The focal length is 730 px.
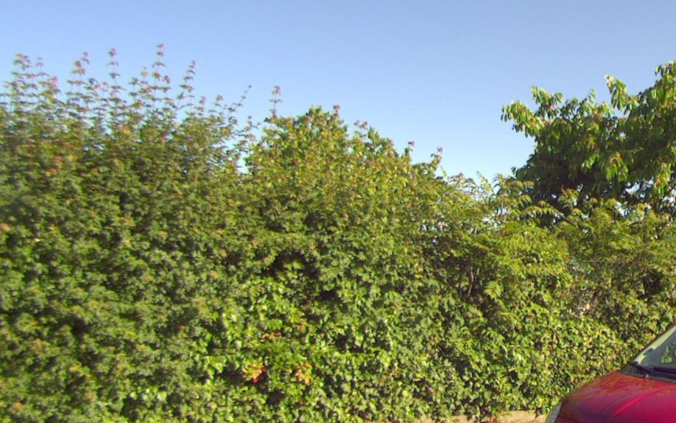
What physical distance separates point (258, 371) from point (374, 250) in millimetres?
1415

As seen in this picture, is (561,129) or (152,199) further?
(561,129)

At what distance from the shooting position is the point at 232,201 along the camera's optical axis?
6.22 m

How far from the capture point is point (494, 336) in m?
6.97

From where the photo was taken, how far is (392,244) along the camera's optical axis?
21.4 feet

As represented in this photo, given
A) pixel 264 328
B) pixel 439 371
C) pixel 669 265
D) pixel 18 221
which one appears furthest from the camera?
pixel 669 265

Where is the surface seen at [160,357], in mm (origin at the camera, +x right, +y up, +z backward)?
(-1340, -1092, -5819)

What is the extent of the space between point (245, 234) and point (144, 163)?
0.91 metres

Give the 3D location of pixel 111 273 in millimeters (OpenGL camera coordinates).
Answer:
(-1670, -468, -5846)

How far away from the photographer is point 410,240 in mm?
7105

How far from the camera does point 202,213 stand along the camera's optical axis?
19.8ft

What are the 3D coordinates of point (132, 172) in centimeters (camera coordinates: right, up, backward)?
(-152, 27, -596)

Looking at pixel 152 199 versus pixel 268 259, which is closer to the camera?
pixel 152 199

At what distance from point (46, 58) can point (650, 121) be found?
6571 millimetres

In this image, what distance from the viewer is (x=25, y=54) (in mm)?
5985

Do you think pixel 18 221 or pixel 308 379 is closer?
pixel 18 221

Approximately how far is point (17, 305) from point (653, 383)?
174 inches

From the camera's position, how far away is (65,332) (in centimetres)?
563

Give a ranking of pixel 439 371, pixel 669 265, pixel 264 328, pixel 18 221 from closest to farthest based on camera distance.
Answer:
1. pixel 18 221
2. pixel 264 328
3. pixel 439 371
4. pixel 669 265

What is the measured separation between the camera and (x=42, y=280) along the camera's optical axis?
562cm

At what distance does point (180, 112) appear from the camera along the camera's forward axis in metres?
6.21

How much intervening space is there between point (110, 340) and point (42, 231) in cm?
88

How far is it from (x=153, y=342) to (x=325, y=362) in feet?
4.55
